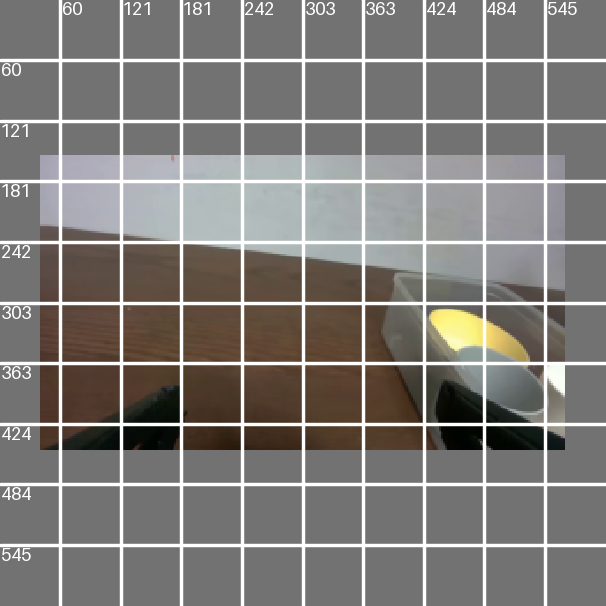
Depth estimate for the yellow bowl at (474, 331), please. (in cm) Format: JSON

{"estimate_cm": 36.2}

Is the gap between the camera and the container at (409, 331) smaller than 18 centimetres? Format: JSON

{"estimate": false}

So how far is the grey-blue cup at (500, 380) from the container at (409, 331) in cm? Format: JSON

{"estimate_cm": 9.9}

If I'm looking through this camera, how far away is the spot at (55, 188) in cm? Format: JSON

{"estimate_cm": 51.3}

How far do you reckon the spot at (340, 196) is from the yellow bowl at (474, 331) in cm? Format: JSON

{"estimate_cm": 35.2}

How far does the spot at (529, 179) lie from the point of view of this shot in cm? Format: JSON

{"estimate_cm": 53.7}

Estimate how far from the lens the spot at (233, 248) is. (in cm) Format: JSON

{"estimate_cm": 59.4}

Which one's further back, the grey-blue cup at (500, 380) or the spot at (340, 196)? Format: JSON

{"estimate": "spot at (340, 196)"}

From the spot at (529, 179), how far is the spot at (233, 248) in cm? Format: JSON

{"estimate_cm": 63.3}

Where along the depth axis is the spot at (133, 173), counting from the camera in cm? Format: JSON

{"estimate_cm": 50.5}

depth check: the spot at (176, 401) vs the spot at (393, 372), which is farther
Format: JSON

{"estimate": "spot at (393, 372)"}

